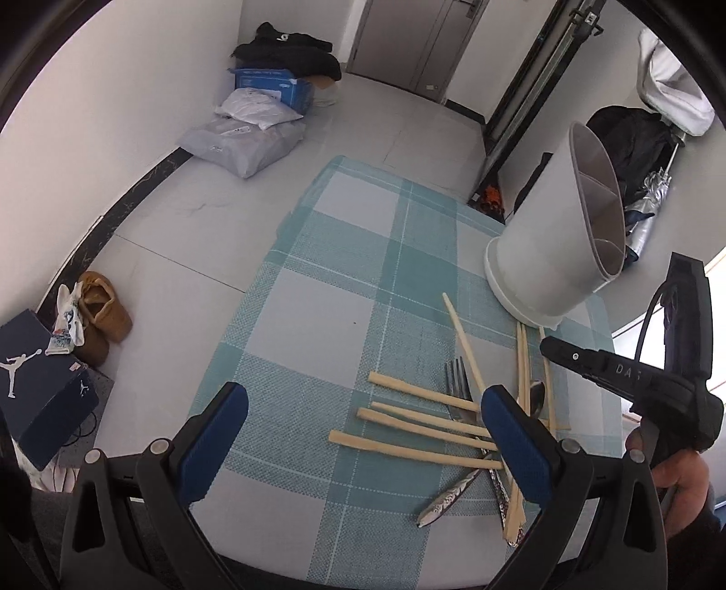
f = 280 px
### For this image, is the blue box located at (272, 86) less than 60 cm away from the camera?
No.

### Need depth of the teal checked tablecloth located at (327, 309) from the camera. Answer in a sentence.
The camera's distance to the teal checked tablecloth located at (327, 309) comes out to 19.3 cm.

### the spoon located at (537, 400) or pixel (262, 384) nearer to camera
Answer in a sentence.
Of the spoon located at (537, 400) and pixel (262, 384), the shallower in depth is pixel (262, 384).

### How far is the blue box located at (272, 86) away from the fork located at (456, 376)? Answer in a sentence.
A straight line from the blue box located at (272, 86) to the fork located at (456, 376) would be 120.2 cm long.

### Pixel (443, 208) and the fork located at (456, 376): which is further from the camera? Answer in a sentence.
Of the two, pixel (443, 208) and the fork located at (456, 376), the farther is pixel (443, 208).

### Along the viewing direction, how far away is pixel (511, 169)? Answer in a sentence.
Judging by eye, pixel (511, 169) is 99.8 cm from the camera.

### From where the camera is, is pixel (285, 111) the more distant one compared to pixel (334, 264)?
Yes.

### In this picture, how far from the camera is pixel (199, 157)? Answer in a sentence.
Pixel (199, 157) appears at a camera distance of 81.0 cm.

